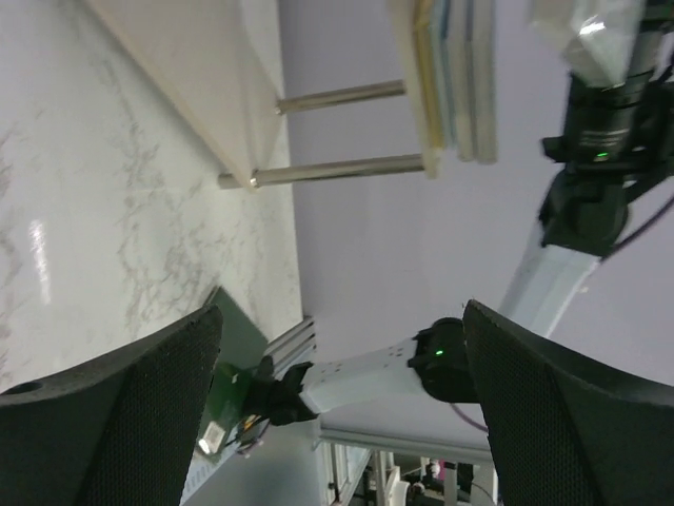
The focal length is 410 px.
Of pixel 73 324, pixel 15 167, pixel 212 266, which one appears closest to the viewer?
pixel 15 167

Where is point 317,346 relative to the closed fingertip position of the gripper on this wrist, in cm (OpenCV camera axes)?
(-6.1, 20.4, 84.6)

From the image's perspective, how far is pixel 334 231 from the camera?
0.927 metres

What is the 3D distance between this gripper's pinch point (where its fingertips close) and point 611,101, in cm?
29.4

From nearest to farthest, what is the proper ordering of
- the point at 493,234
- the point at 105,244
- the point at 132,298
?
the point at 105,244 → the point at 132,298 → the point at 493,234

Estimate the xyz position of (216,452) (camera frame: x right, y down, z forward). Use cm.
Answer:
(-18.8, 29.3, 60.3)

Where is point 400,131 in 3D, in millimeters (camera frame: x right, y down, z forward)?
(117, -253, 846)

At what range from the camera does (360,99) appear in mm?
667

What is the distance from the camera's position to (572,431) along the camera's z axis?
76 millimetres

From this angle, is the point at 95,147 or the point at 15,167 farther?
the point at 95,147

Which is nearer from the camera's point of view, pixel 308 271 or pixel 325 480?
pixel 308 271

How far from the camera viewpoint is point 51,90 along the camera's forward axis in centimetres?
41.3

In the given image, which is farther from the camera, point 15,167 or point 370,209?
point 370,209

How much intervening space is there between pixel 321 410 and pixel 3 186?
0.477 metres

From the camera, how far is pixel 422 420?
0.924m

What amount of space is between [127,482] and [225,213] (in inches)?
24.61

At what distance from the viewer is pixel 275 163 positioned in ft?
2.760

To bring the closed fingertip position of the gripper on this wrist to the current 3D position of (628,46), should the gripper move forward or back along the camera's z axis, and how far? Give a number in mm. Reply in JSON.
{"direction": "forward", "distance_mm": 128}

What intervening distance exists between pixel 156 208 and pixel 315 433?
0.691 metres

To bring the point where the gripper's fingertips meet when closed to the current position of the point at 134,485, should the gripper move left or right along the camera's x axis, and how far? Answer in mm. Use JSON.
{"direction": "left", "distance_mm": 43}

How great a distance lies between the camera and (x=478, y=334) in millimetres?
128

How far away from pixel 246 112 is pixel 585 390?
63.7 centimetres

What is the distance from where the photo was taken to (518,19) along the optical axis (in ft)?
2.451

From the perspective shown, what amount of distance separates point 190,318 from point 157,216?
1.546 feet

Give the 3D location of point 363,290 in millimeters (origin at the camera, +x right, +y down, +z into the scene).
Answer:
(45, 81, 929)

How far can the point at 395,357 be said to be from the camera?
56.2 centimetres

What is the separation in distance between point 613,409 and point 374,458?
1.528 metres
